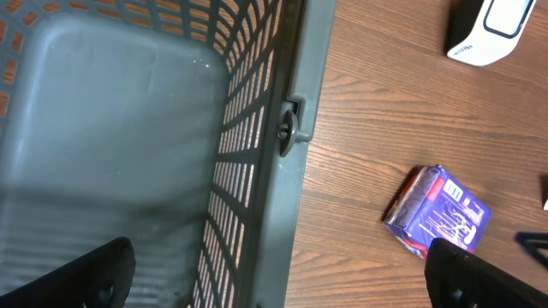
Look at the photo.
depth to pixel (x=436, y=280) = 8.2 centimetres
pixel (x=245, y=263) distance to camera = 14.4 centimetres
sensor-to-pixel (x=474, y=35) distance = 43.8 centimetres
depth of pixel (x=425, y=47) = 48.2 centimetres
